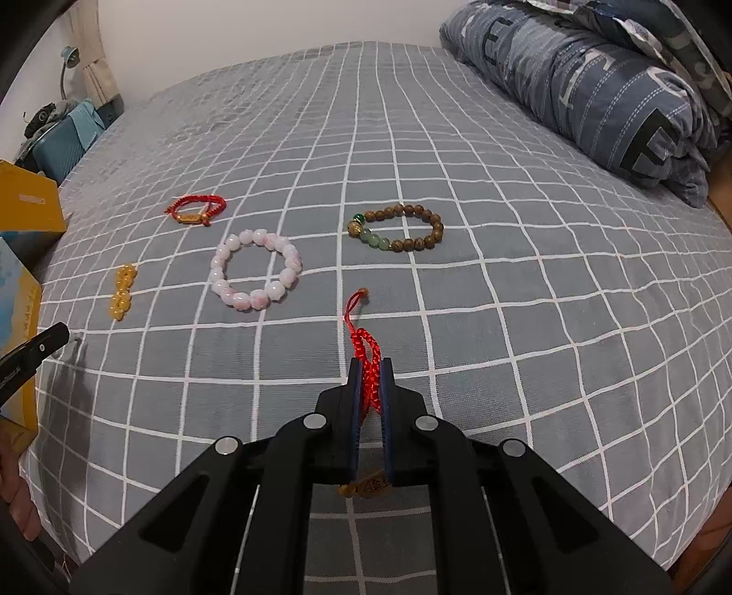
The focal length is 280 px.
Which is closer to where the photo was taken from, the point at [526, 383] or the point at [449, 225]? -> point at [526, 383]
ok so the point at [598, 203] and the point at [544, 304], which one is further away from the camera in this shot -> point at [598, 203]
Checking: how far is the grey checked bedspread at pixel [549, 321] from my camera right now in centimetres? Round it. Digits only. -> 16
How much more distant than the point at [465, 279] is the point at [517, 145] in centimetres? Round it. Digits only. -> 14
